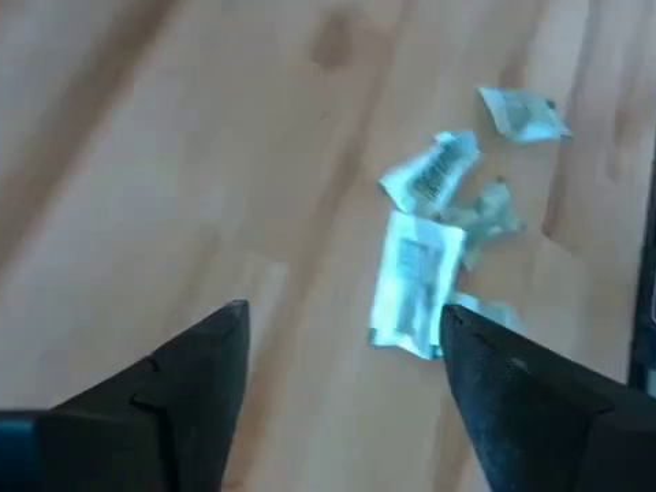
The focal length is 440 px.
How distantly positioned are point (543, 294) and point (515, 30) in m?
0.165

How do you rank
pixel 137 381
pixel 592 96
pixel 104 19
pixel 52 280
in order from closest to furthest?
pixel 137 381 < pixel 52 280 < pixel 104 19 < pixel 592 96

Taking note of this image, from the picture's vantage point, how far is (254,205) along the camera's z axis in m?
0.180

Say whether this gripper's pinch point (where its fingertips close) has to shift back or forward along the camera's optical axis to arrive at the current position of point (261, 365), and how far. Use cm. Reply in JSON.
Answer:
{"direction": "forward", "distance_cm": 6.0}

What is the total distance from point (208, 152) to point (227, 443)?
0.120 meters

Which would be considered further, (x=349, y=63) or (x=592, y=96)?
(x=592, y=96)

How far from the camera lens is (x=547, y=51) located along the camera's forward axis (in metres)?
0.293

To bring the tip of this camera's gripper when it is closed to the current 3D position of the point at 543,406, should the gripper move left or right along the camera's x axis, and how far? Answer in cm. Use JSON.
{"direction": "right", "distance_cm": 2.7}

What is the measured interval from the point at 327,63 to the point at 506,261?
0.139m

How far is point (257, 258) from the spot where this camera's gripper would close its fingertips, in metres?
0.077

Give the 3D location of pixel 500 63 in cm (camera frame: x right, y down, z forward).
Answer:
(10.3, -10.9, 26.8)

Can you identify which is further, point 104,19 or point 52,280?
point 104,19

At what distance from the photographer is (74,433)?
38mm

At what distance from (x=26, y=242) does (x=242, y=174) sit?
80mm

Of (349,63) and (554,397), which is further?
(349,63)

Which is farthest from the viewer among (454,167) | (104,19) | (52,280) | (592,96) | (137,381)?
(592,96)

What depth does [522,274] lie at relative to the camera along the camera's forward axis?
0.247m

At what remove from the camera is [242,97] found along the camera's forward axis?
186 mm

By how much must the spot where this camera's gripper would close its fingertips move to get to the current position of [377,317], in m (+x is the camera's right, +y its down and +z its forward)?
(0.016, 0.011, 0.087)

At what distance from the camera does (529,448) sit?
7.2 cm

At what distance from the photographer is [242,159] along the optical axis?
18.1 cm

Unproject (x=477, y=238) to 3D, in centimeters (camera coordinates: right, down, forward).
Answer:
(7.7, -0.4, 23.1)

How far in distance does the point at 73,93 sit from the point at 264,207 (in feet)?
0.264

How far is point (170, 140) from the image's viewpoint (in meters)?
0.168

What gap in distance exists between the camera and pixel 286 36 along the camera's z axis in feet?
0.659

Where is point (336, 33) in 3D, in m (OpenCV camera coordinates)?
(0.004, -0.103, 0.215)
